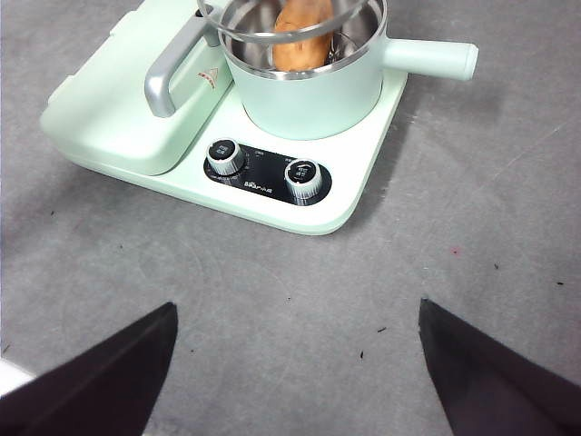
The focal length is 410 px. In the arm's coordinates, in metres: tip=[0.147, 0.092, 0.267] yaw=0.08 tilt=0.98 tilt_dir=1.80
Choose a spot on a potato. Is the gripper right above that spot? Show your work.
Potato: at (300, 22)
Spot straight below the gripper: (361, 427)
Error right in the picture ≈ -0.022 m
Error up in the picture ≈ 0.319 m
Picture right, in the arm's axes = (cos(yaw), sin(yaw)) = (cos(0.08), sin(0.08)) = (0.997, 0.080)
Picture up, in the arm's axes = (-sin(yaw), cos(yaw)) = (-0.080, 0.997)
Move = error right × picture right + error up × picture up = -0.022 × (0.997, 0.080) + 0.319 × (-0.080, 0.997) = (-0.047, 0.316) m
Target = tip + move = (0.147, 0.092) + (-0.047, 0.316) = (0.100, 0.408) m
Distance to move = √((-0.047)² + 0.316²) = 0.319 m
Lined up (within 0.02 m)? 0.319 ≥ 0.02, so no
